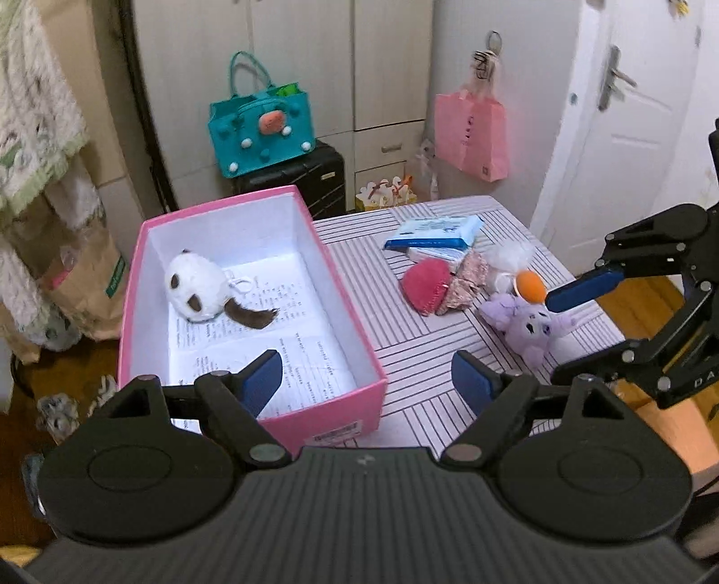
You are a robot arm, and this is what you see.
Question: the depth at the spot at (150, 300) (millimetres)? A rough figure will do.
Answer: Roughly 329 mm.

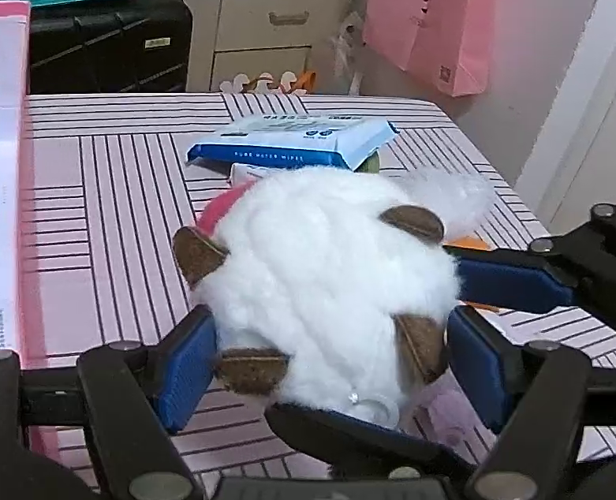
Question: the depth at the spot at (448, 414) (millimetres)? A rough figure will do.
Answer: Roughly 305 mm.

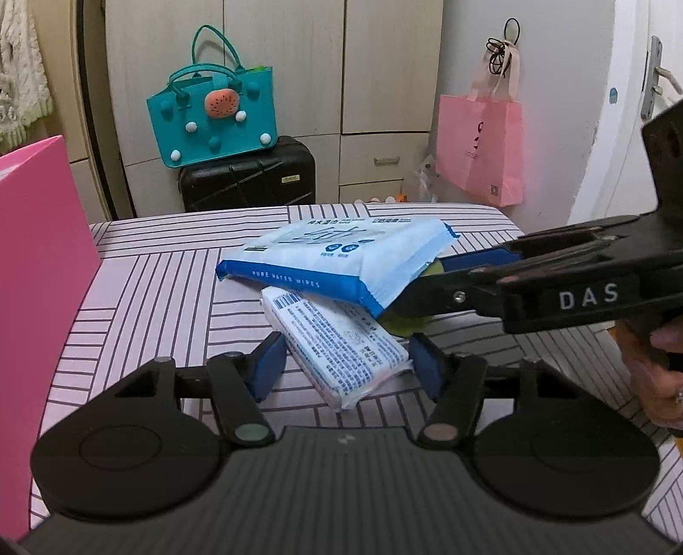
Question: the depth at the spot at (511, 442) (millimetres)? A rough figure will do.
Answer: Roughly 52 mm.

